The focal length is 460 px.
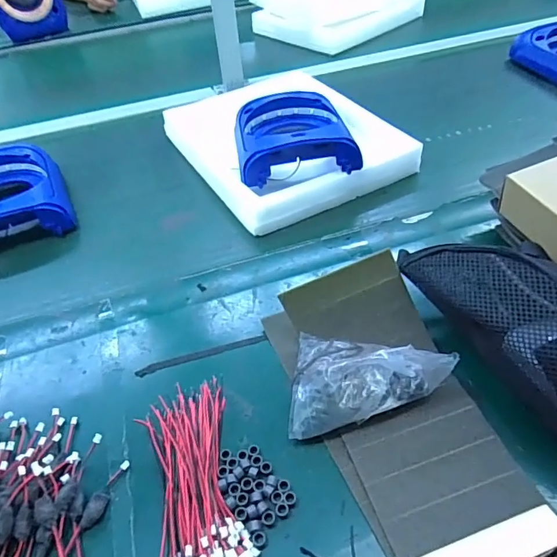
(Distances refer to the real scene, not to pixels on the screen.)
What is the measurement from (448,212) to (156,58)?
39.07 inches

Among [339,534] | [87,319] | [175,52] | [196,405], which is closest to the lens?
[339,534]

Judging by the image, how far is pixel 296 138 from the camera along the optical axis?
63.3cm

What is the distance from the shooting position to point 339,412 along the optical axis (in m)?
0.387

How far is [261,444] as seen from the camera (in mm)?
408

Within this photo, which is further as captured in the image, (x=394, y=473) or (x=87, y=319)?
(x=87, y=319)

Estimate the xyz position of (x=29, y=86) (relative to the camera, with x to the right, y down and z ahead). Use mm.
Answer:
(-622, -481, 1157)

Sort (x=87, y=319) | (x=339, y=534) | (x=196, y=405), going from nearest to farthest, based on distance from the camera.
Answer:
1. (x=339, y=534)
2. (x=196, y=405)
3. (x=87, y=319)

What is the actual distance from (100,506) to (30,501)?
0.053 m

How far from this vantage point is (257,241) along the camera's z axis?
0.612 m

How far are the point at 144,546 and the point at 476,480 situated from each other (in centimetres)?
26.4

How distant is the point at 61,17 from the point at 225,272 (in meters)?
0.998

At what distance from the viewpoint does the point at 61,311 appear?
0.541 meters

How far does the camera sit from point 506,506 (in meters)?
0.350

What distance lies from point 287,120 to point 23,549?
0.614 meters

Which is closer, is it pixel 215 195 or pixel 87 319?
pixel 87 319

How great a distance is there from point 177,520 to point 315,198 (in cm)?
41.9

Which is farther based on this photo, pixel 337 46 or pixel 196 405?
pixel 337 46

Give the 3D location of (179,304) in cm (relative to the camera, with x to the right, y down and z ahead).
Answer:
(-11.5, 3.0, 53.9)

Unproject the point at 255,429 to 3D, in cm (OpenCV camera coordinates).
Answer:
(-2.1, 13.7, 41.9)

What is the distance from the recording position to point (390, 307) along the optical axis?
1.521ft

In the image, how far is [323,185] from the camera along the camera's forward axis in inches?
24.54

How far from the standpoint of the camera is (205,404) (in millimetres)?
436
